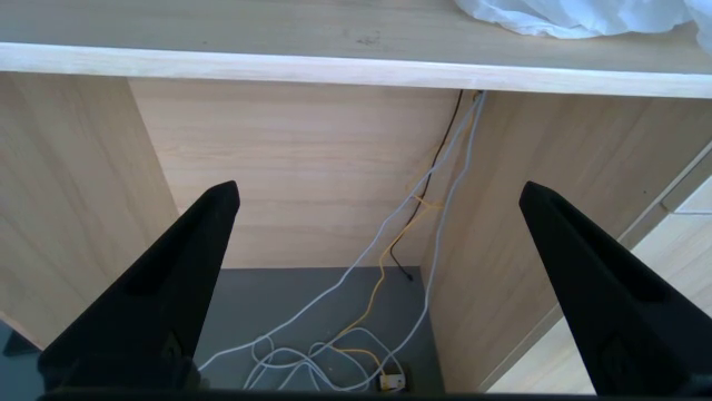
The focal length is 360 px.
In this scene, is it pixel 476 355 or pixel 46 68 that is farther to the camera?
pixel 476 355

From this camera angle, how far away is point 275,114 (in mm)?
811

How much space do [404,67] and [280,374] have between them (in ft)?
3.264

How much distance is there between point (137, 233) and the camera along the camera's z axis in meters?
0.771

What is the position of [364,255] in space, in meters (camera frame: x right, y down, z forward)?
(0.029, 0.143, 1.196)

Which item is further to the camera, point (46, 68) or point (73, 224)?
point (73, 224)

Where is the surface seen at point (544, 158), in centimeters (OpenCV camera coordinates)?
(31.1, -8.9, 59.6)

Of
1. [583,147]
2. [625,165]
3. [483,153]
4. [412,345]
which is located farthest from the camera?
[412,345]

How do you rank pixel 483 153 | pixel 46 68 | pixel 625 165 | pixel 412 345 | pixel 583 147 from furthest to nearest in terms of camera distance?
pixel 412 345 → pixel 483 153 → pixel 583 147 → pixel 625 165 → pixel 46 68

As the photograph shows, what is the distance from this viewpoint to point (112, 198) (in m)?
0.687

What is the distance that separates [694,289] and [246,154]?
89.5 centimetres

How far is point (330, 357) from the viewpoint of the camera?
1060 millimetres

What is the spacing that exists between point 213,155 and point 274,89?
237mm

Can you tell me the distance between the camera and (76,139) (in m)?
0.595

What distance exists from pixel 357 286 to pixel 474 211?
1.667 feet

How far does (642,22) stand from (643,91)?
0.069 m

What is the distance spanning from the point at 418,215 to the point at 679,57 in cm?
80.1

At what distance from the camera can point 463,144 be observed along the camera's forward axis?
0.860 m

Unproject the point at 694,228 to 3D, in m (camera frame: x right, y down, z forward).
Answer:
(0.401, 0.018, 0.426)

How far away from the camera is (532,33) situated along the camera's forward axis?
0.933 ft

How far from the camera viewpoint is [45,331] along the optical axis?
54.9 centimetres

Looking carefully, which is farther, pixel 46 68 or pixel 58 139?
pixel 58 139

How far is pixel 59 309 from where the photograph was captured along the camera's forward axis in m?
0.569
